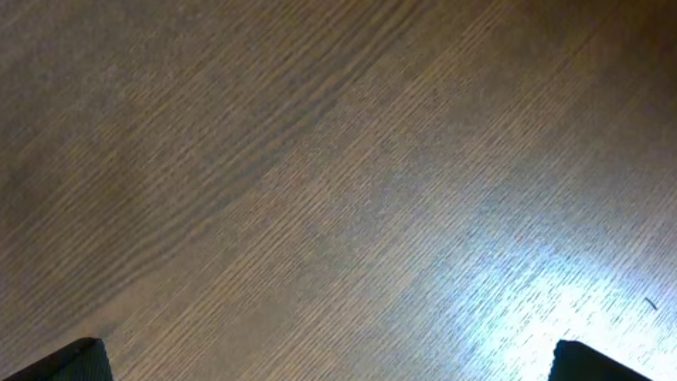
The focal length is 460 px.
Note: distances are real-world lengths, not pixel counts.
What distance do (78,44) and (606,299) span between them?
330mm

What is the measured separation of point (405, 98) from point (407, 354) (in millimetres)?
143

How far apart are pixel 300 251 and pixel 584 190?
17.1cm

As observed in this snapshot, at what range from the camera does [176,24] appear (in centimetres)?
24.5

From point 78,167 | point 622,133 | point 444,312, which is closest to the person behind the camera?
point 78,167

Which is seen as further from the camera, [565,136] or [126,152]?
[565,136]

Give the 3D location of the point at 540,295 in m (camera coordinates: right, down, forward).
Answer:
(0.116, 0.061, 0.268)

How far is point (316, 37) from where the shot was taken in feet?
0.841

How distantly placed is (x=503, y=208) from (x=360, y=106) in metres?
0.101

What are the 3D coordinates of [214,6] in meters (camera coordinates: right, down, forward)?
(-0.068, -0.101, 0.249)

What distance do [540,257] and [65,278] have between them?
260 millimetres

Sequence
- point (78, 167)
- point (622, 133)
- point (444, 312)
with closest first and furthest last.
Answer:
point (78, 167), point (444, 312), point (622, 133)

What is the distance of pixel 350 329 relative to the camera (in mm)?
250

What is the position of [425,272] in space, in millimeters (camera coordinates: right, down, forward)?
(48, 46, 258)

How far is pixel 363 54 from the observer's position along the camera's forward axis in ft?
0.852

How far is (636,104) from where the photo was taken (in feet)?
0.932

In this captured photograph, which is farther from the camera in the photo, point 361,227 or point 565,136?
point 565,136

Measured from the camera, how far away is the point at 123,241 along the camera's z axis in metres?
0.236

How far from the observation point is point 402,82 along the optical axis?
10.32 inches

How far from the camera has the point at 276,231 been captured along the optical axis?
247 mm

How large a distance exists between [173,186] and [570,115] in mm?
232

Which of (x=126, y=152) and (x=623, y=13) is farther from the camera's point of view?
(x=623, y=13)

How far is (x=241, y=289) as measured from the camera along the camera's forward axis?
0.243 meters
